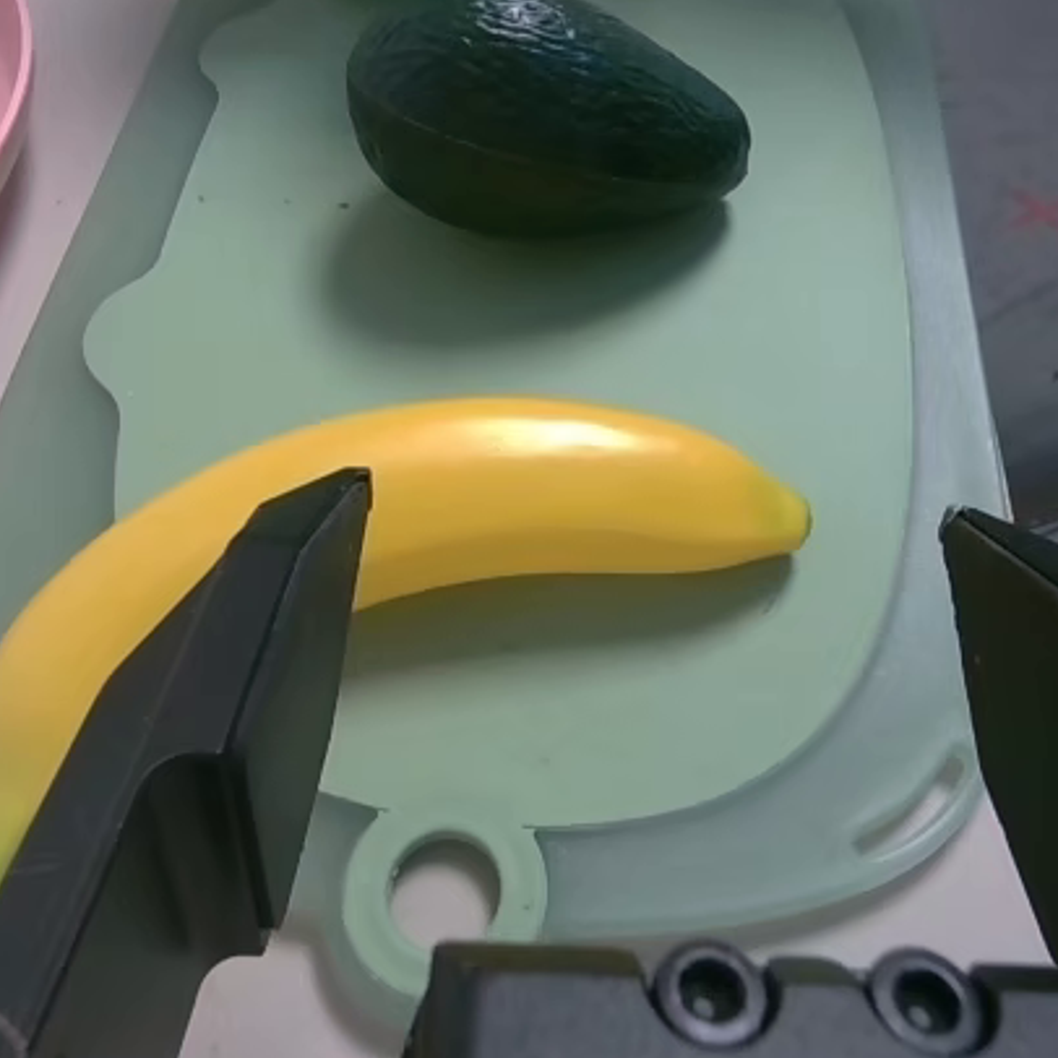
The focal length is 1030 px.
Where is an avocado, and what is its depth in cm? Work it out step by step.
Location: (514, 113)
Edges: (354, 45), (720, 196)
Size in the image = sqrt((720 - 354)^2 + (196 - 45)^2) = 396 px
Real size: about 8.8 cm
Distance from the camera = focal length * real size / size in the image = 1030 * 8.8 / 396 = 22.9 cm
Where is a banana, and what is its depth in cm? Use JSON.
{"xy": [493, 486], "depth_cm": 18.2}
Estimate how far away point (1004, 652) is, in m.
0.108
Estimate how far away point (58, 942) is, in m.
0.065
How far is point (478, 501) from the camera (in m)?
0.181
